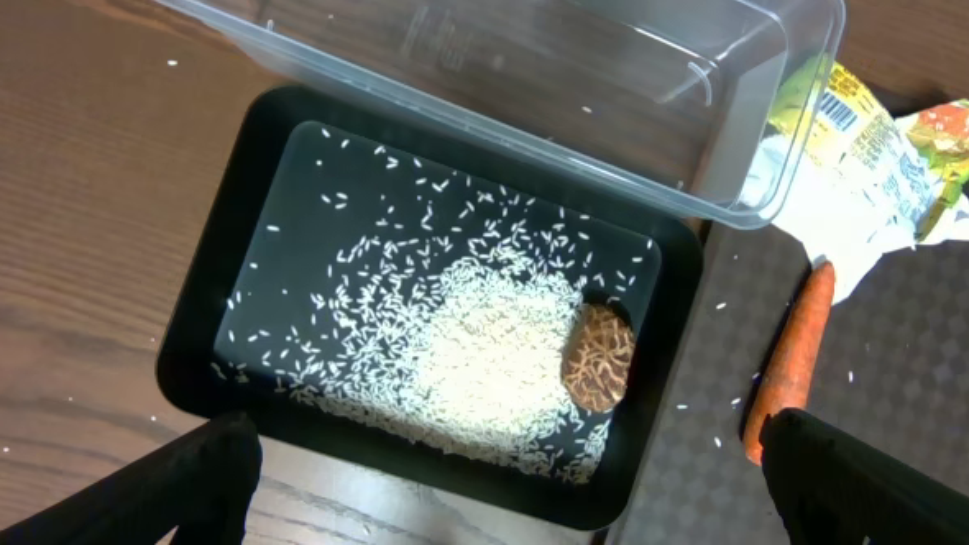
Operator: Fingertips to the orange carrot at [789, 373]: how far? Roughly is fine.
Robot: ~30 cm
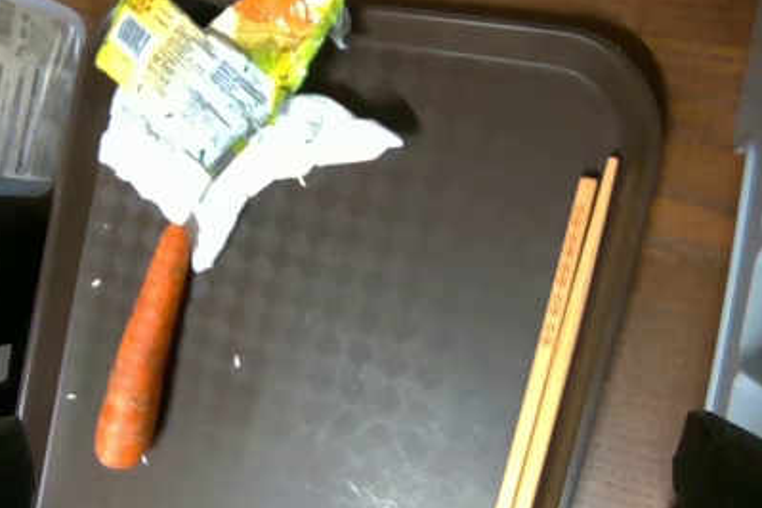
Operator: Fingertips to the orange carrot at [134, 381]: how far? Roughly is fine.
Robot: ~25 cm
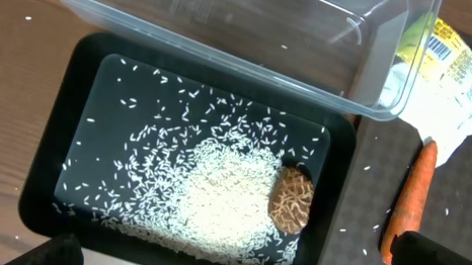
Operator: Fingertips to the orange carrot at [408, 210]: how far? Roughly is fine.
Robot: ~30 cm
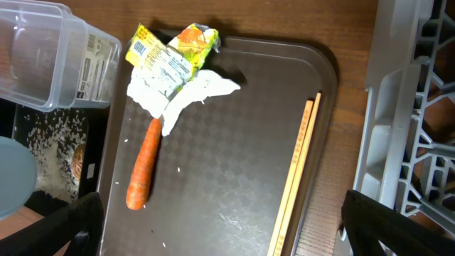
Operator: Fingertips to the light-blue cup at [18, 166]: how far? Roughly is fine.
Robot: ~31 cm
